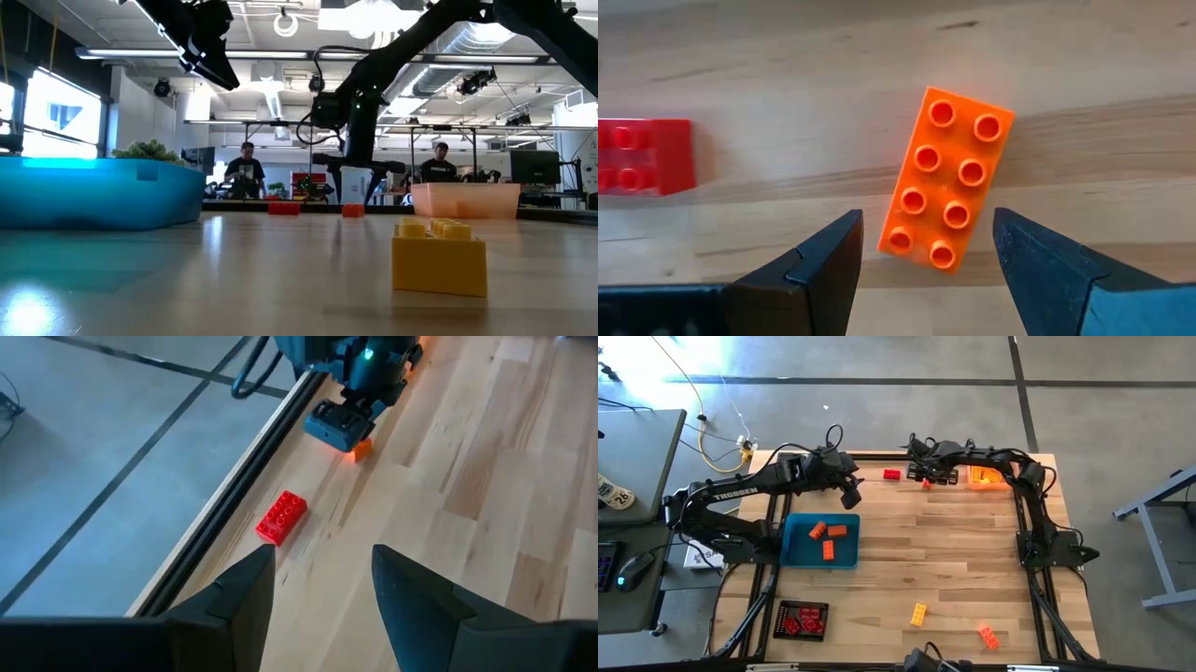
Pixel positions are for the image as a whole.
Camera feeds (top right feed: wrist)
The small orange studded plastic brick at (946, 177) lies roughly 0.016 meters from the fingertips.
